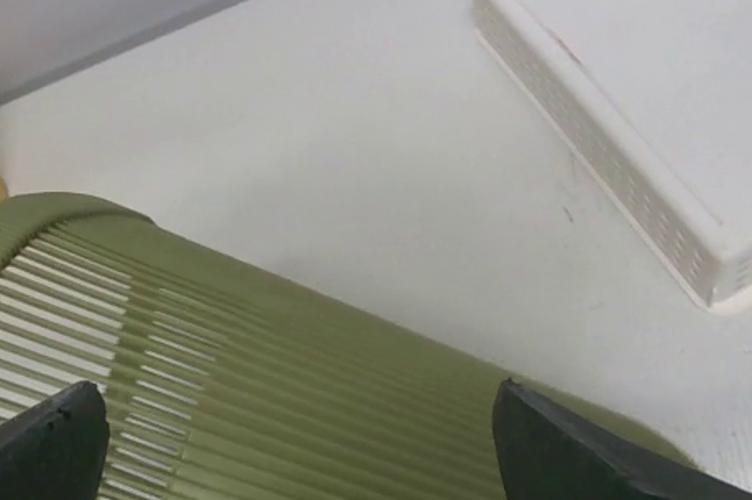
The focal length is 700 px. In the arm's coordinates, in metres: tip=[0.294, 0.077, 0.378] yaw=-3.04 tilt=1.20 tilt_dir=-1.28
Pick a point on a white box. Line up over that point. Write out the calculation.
White box: at (751, 56)
Spot straight below the gripper: (433, 438)
Gap right in the image ≈ 0.148 m
Gap up in the image ≈ 0.232 m
Image right, in the arm's axes = (cos(yaw), sin(yaw)) = (cos(-3.04), sin(-3.04)) = (-0.995, -0.101)
Image up, in the arm's axes = (-sin(yaw), cos(yaw)) = (0.101, -0.995)
Move = gap right × image right + gap up × image up = 0.148 × (-0.995, -0.101) + 0.232 × (0.101, -0.995) = (-0.124, -0.246) m
Target = tip + move = (0.294, 0.077) + (-0.124, -0.246) = (0.170, -0.169) m
Length of the move = √((-0.124)² + (-0.246)²) = 0.275 m
Lined up to begin with (within 0.02 m)? 0.275 ≥ 0.02, so no
